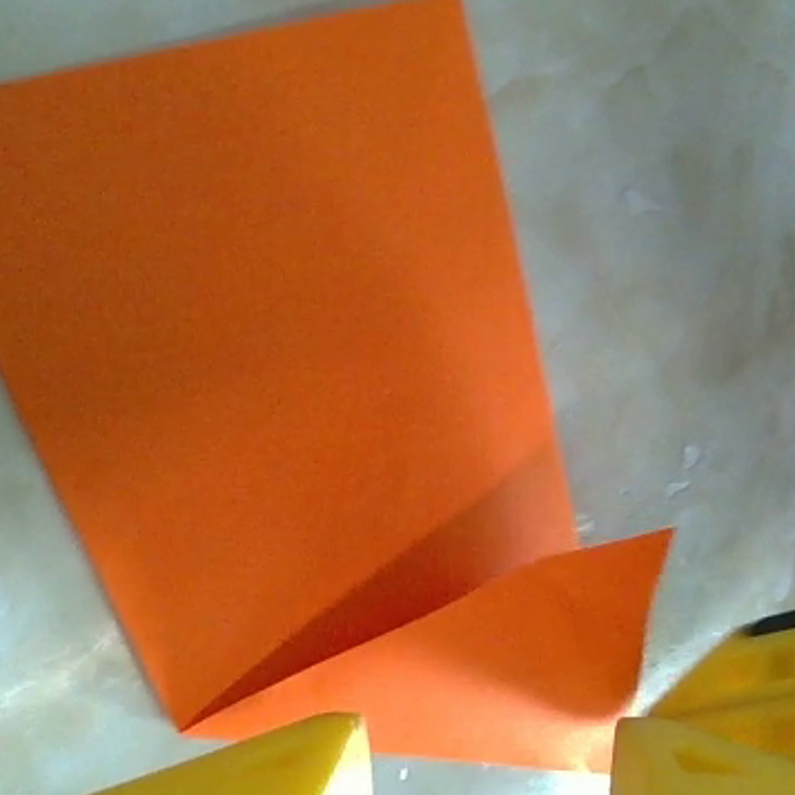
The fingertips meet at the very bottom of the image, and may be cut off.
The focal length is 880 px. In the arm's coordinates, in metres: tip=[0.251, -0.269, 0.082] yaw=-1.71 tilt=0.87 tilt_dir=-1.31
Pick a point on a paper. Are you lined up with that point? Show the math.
Paper: pixel (266, 324)
Where the gripper would land if lowered straight down: (182, 609)
Error right in the image ≈ 0.016 m
Error up in the image ≈ 0.045 m
Image right, in the arm's axes = (cos(yaw), sin(yaw)) = (cos(-1.71), sin(-1.71)) = (-0.139, -0.990)
Image up, in the arm's axes = (-sin(yaw), cos(yaw)) = (0.990, -0.139)
Move = error right × image right + error up × image up = 0.016 × (-0.139, -0.990) + 0.045 × (0.990, -0.139) = (0.042, -0.022) m
Target = tip + move = (0.251, -0.269) + (0.042, -0.022) = (0.293, -0.291) m
Distance to move = √(0.042² + (-0.022)²) = 0.047 m
Lined up (within 0.02 m)? 0.047 ≥ 0.02, so no
